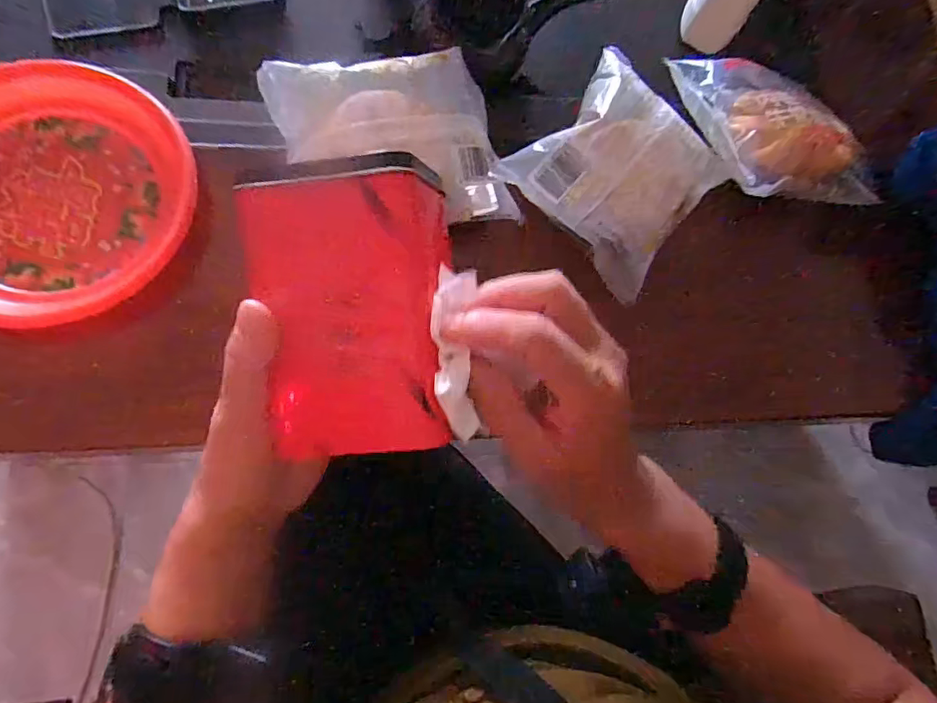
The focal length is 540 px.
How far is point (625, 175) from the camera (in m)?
0.344
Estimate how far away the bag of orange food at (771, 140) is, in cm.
38.6
